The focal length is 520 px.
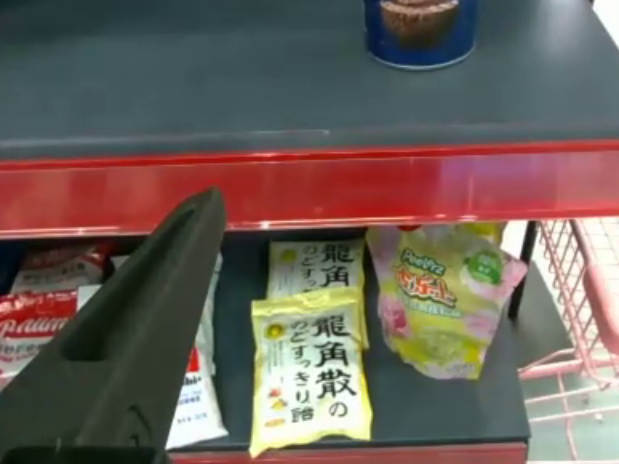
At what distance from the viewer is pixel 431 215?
0.262 meters

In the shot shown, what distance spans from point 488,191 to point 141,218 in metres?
0.176

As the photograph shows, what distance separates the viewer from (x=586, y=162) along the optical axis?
23.3 centimetres

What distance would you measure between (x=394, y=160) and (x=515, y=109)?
0.066m

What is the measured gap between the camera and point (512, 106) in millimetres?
249

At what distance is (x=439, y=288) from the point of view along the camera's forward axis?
1.496ft

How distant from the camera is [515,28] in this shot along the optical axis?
0.960 feet

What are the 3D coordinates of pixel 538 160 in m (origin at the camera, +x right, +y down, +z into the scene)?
(0.109, -0.034, 0.237)

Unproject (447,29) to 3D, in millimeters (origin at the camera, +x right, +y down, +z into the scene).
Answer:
(70, -103, 257)

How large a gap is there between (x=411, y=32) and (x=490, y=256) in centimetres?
24.5

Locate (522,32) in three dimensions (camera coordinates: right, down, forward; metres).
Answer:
(0.124, -0.116, 0.287)

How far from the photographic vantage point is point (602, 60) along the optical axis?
26.6cm

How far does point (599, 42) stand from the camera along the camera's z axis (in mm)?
275

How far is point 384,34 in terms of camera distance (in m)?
0.269

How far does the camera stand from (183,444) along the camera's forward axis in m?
0.508

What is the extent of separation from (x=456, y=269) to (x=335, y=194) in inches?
8.70
